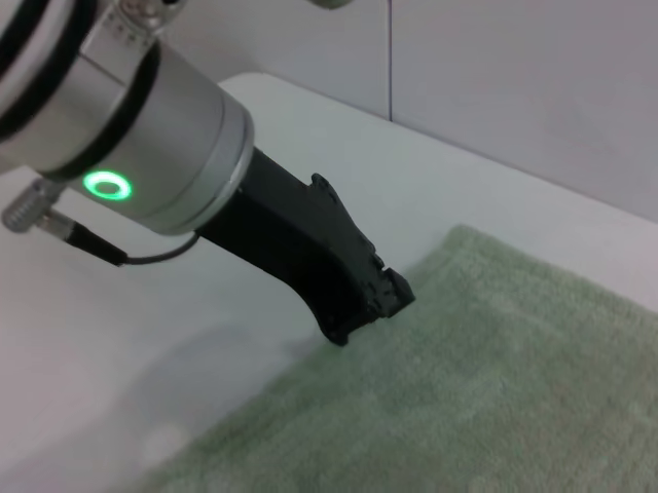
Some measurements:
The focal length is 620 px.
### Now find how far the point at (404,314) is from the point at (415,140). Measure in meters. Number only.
0.225

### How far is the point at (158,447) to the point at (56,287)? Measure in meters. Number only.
0.163

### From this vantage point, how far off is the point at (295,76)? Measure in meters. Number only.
0.666

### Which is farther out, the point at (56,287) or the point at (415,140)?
point at (415,140)

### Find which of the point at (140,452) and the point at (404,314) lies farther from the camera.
point at (404,314)

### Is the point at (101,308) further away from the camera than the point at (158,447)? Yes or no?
Yes.

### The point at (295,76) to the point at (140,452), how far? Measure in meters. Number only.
0.452

